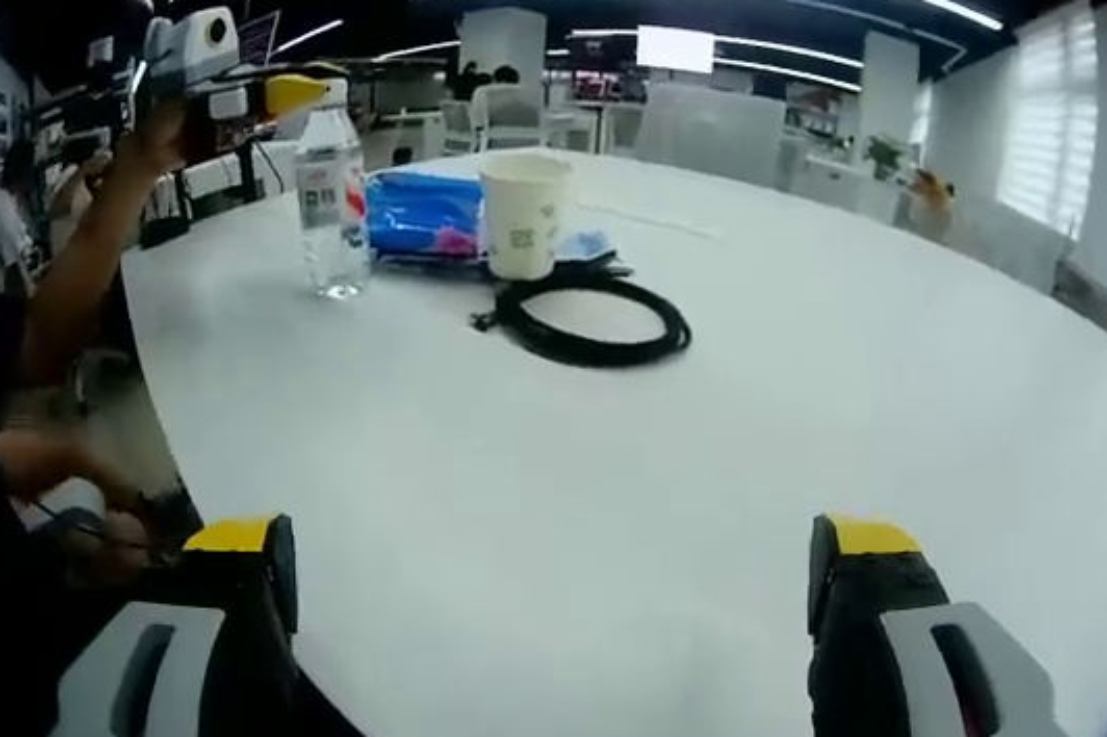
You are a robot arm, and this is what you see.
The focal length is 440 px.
After a quarter turn counterclockwise, is the white paper cup above or below the bottle near column 329, row 161?
above
To set a sponge in the same half of the image as the bottle near column 329, row 161, should the robot put it in the right or left half?
left
